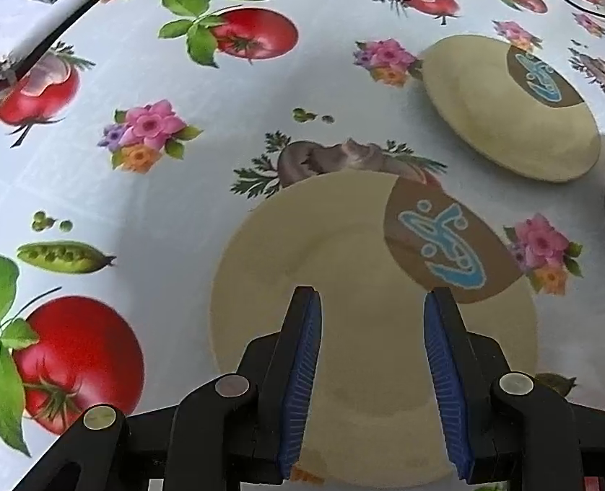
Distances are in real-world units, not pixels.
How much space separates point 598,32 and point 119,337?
1.941ft

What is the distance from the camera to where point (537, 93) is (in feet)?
0.993

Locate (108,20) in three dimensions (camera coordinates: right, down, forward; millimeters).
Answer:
(-155, -163, 285)

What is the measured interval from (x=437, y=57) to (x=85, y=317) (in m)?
0.279

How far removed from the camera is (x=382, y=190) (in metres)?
0.218

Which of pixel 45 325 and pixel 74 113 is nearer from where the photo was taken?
pixel 45 325

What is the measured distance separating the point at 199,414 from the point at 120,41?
0.289m

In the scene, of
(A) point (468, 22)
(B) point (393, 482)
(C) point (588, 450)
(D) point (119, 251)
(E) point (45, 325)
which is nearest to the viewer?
(C) point (588, 450)

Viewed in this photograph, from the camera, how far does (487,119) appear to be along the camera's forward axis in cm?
28.0

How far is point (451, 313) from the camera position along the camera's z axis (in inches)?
4.09

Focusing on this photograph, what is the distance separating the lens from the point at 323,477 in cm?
16.1

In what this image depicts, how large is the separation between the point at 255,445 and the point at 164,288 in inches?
5.52

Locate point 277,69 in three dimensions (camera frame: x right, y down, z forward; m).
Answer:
(-0.019, -0.117, 0.282)

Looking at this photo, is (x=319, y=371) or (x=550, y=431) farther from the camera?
(x=319, y=371)

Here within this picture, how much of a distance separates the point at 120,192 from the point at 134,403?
0.357ft

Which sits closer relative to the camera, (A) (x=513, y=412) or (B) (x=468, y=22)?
(A) (x=513, y=412)

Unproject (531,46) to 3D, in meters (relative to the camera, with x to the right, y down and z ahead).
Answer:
(0.219, -0.190, 0.356)

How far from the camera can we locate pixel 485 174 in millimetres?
262

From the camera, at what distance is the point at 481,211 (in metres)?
0.247

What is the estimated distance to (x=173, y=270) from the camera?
20.7 cm

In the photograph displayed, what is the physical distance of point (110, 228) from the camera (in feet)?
0.695

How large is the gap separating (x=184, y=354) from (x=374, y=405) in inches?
3.35

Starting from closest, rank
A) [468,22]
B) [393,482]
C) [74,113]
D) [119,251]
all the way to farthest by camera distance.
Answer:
[393,482] < [119,251] < [74,113] < [468,22]
